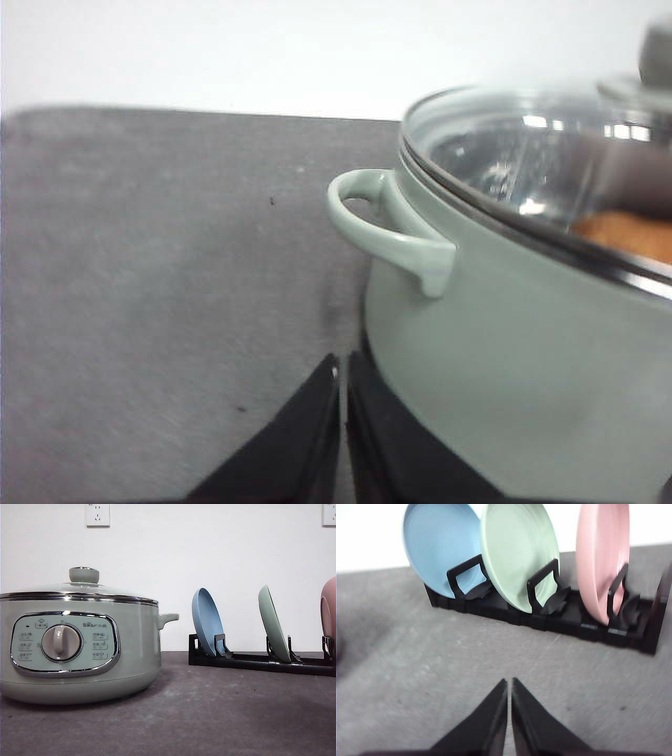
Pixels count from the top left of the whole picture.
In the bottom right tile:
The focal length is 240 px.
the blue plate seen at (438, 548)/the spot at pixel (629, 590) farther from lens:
the blue plate seen at (438, 548)
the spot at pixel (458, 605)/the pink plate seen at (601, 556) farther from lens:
the spot at pixel (458, 605)
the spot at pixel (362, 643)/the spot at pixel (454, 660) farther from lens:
the spot at pixel (362, 643)
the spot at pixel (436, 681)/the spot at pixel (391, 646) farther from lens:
the spot at pixel (391, 646)
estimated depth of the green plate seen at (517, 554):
39 cm
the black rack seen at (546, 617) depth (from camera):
36 cm
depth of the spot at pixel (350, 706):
29 cm
